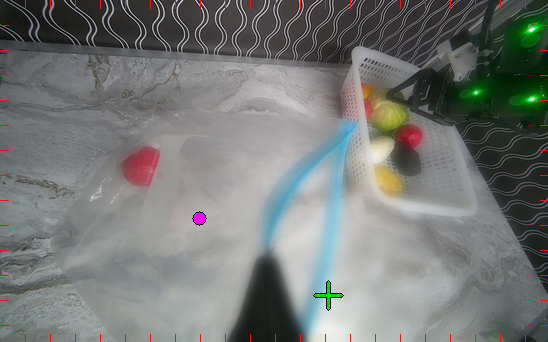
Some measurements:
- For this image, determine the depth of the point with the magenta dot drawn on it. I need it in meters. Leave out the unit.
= 0.323
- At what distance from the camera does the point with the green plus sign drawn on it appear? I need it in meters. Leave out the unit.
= 0.344
